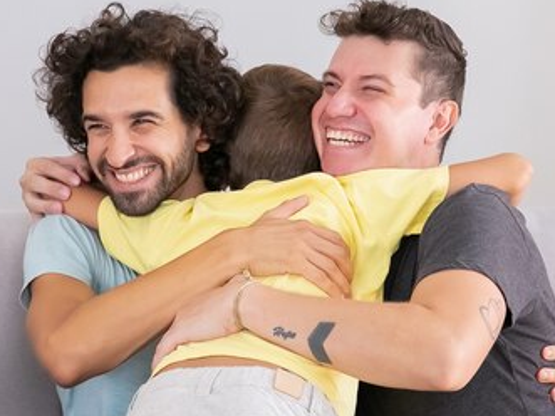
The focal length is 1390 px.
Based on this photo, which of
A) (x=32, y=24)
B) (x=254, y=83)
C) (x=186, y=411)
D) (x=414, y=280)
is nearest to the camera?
(x=186, y=411)

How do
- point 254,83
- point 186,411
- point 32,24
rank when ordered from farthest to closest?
1. point 32,24
2. point 254,83
3. point 186,411

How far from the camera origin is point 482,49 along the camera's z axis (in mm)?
3304

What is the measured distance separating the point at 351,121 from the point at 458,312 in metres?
0.57

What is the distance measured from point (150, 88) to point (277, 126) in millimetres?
219

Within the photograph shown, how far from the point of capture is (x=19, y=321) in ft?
7.44

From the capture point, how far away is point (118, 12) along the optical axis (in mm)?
3184

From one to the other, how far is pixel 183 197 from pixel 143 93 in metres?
0.18

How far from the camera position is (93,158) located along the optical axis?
216cm

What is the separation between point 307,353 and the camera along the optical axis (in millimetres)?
1691

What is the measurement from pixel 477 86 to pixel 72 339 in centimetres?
166

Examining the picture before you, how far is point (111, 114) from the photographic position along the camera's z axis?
2139 millimetres

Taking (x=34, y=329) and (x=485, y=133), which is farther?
(x=485, y=133)

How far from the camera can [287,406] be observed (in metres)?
1.65

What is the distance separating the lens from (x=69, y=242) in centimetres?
214

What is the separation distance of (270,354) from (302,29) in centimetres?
163

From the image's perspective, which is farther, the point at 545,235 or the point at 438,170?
the point at 545,235

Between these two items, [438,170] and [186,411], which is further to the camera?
[438,170]

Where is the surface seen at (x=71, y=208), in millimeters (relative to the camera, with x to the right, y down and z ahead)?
(-325, 1, 2192)

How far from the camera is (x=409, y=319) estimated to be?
164cm

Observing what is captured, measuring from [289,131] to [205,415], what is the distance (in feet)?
2.37

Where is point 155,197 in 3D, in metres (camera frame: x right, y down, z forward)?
(-0.19, -0.02, 2.12)

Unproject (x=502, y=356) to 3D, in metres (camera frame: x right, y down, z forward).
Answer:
(0.30, 0.20, 1.84)
